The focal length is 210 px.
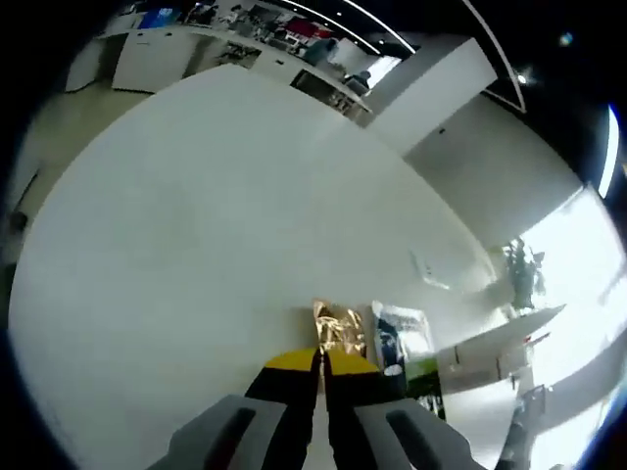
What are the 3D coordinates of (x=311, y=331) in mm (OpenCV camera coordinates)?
(-9, 54, 141)

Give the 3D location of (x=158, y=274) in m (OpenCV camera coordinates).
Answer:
(-0.100, 0.011, 0.096)

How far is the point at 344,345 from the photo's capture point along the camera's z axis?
5.15 inches

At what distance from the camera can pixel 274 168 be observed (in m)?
0.213

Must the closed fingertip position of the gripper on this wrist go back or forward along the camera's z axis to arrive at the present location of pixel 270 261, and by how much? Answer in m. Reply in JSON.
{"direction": "forward", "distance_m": 0.028}

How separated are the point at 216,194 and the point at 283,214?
2.54 inches

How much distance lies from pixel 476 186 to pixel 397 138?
1.176m

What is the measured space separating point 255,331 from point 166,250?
0.258 feet

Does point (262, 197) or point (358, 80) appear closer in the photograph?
point (262, 197)

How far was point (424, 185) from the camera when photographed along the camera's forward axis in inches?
30.99

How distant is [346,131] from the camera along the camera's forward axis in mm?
482

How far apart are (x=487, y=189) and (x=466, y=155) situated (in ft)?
1.934

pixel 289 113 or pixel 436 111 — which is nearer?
pixel 289 113

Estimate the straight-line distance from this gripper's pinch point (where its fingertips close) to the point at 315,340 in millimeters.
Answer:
18

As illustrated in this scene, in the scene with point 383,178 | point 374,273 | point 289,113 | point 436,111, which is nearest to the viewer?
point 374,273

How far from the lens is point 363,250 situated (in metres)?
0.233

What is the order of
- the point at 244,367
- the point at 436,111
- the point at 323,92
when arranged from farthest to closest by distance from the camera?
the point at 323,92 → the point at 436,111 → the point at 244,367

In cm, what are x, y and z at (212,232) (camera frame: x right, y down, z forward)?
(-8.0, -1.7, 13.3)

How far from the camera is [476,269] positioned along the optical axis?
0.701 m

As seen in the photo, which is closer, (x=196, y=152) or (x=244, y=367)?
(x=244, y=367)

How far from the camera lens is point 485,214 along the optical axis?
1885mm

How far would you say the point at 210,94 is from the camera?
0.725 feet

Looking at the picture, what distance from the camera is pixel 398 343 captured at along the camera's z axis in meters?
0.183

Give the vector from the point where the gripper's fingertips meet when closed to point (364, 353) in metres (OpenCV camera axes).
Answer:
(0.034, 0.023, 0.016)

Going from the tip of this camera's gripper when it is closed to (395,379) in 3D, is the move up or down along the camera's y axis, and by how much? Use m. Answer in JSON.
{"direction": "down", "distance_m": 0.059}

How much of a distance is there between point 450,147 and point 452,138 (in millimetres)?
165

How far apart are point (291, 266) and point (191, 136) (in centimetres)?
17.9
